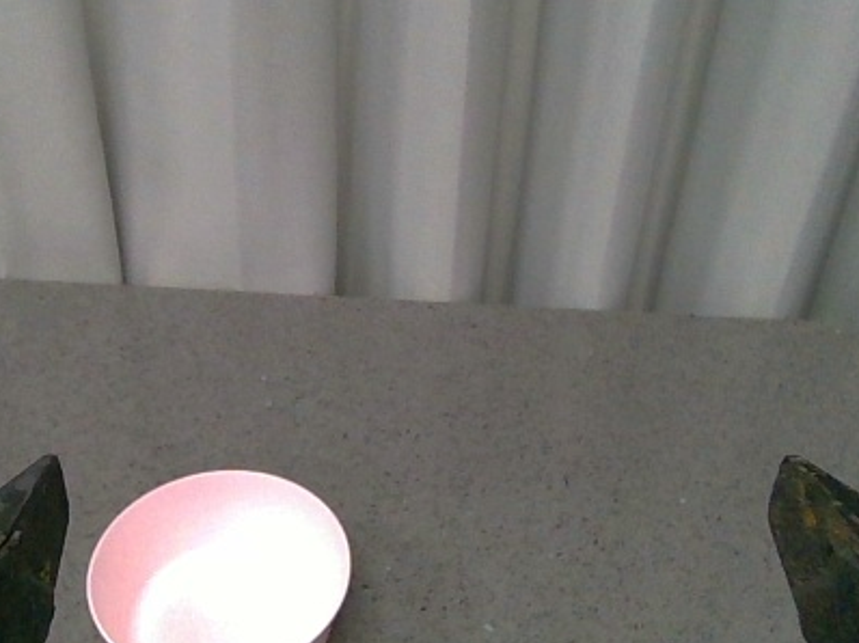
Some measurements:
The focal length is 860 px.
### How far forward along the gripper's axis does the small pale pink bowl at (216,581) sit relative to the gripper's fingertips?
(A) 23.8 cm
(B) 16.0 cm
(A) 23.8 cm

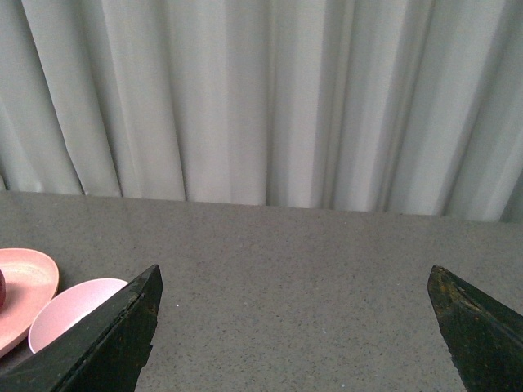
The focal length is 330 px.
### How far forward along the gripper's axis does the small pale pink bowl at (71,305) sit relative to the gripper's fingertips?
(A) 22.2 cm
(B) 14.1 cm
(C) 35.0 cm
(A) 22.2 cm

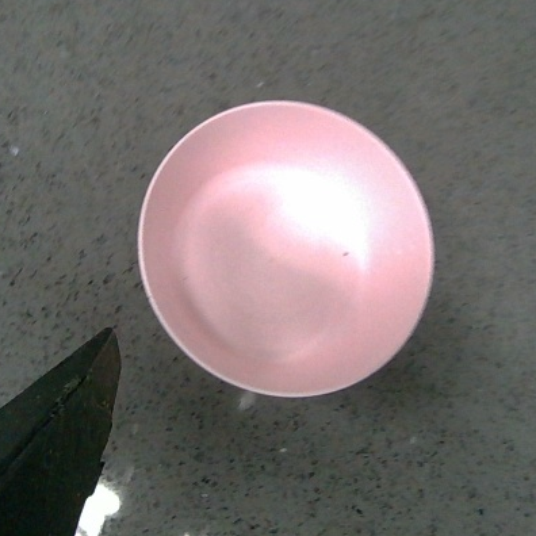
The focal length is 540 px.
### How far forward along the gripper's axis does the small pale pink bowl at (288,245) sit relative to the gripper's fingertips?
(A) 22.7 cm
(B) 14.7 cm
(B) 14.7 cm

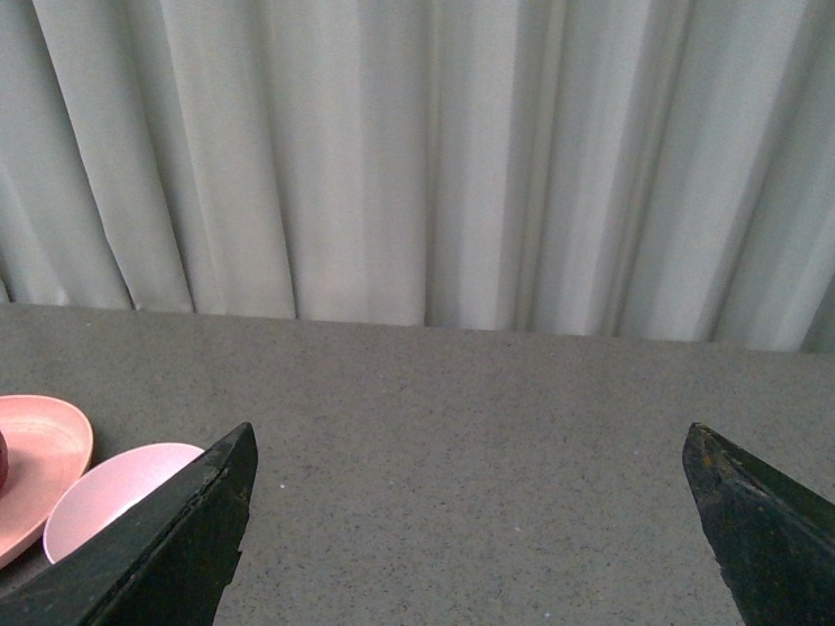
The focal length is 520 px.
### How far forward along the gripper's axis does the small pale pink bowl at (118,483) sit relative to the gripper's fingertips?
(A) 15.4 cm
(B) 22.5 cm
(B) 22.5 cm

